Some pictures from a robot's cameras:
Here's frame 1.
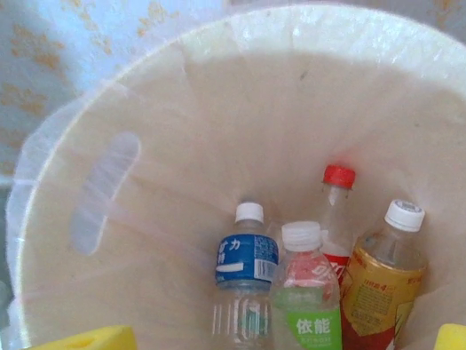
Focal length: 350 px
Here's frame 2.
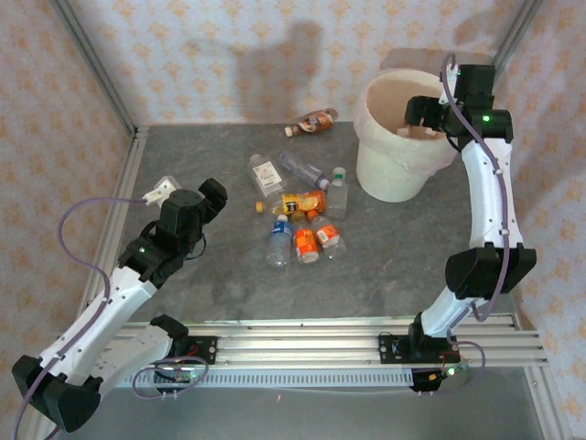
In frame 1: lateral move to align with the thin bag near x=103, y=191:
4.5 in to the left
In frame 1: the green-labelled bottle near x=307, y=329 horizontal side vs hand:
Right
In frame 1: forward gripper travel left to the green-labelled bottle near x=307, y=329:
5.3 in
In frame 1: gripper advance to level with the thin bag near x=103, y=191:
5.2 in
